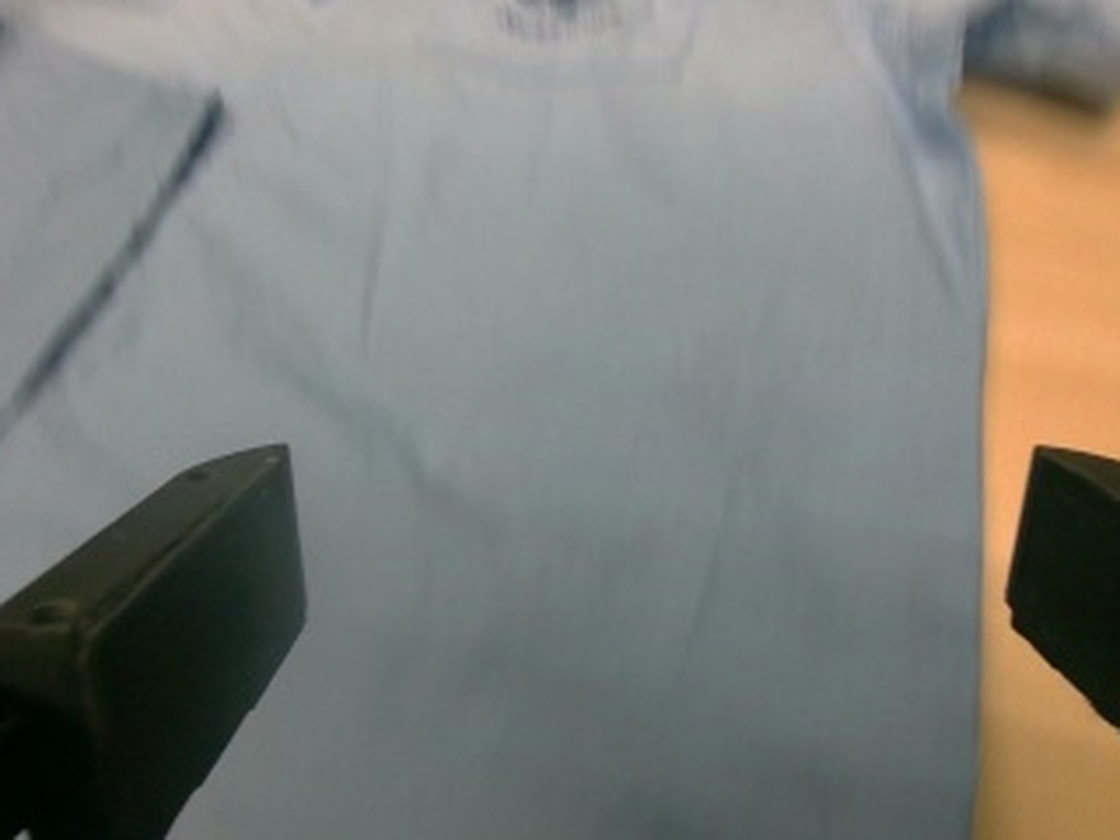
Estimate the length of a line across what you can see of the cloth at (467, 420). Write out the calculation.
Real size ~ 20.8 cm
Edge pixels: (22, 420), (978, 420)
Size in pixels = 978 - 22 = 956 px
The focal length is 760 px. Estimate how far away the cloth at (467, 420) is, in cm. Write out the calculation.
Depth = focal length * real size / size in pixels = 760 * 20.8 / 956 = 16.5 cm
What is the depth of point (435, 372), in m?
0.171
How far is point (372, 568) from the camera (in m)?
0.146
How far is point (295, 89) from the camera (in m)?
0.232
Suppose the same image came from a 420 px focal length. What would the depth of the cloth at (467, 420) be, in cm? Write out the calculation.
Depth = focal length * real size / size in pixels = 420 * 20.8 / 956 = 9.1 cm
